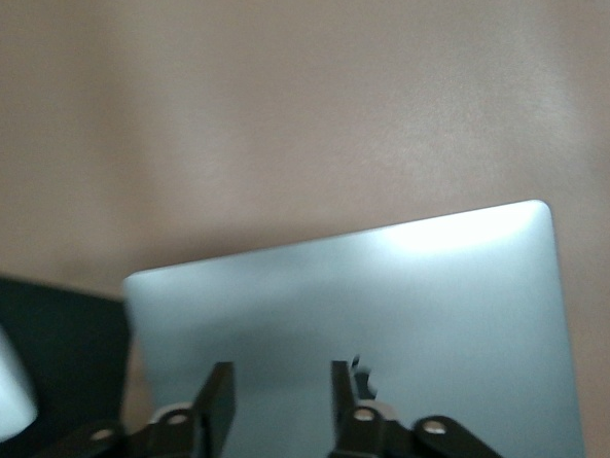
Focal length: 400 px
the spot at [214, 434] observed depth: 5 inches.
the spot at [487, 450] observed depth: 4 inches.
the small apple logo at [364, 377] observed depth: 11 inches.
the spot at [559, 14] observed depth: 10 inches.
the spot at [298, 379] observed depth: 11 inches.
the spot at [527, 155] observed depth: 10 inches.
